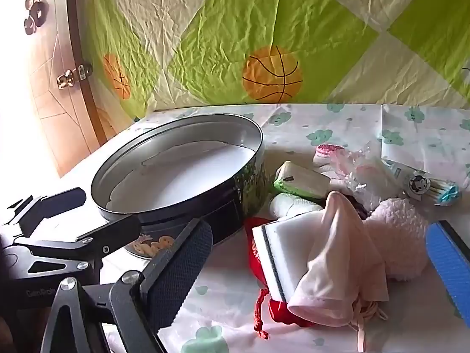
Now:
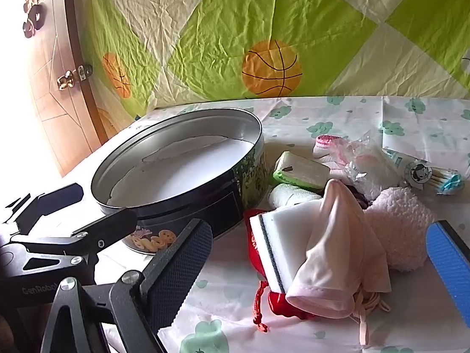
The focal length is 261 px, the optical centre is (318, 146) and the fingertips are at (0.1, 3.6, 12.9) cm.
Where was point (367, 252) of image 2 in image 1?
[366, 262]
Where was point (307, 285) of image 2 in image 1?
[309, 295]
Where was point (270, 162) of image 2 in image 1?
[270, 171]
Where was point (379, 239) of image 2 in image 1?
[378, 250]
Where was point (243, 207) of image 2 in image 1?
[243, 215]
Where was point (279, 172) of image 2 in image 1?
[280, 182]
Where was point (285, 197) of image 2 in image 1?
[286, 206]
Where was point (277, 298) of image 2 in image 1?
[278, 306]
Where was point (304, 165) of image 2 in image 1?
[305, 175]
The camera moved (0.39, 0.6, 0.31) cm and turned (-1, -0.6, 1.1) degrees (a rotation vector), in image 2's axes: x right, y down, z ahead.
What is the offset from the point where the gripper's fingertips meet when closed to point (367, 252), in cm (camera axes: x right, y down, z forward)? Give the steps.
Match in image 1: (366, 262)
Lens distortion: too large to triangulate
Depth by eye: about 18.6 cm
Right of the camera: about 3.7 cm
Down from the camera: about 8.1 cm
Offset = (right, down, depth) - fingertips = (3.7, 8.1, 18.6) - (0.1, 3.6, 12.9) = (3.6, 4.5, 5.7) cm
Between the fingers? no
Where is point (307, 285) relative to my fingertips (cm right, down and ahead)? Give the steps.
Match in image 1: (309, 295)
Lens distortion: too large to triangulate
Depth by eye: about 13.0 cm
Right of the camera: about -0.6 cm
Down from the camera: about 7.7 cm
Offset = (right, down, depth) - fingertips = (-0.6, 7.7, 13.0) - (0.1, 3.6, 12.9) = (-0.7, 4.1, 0.1) cm
Between the fingers? no
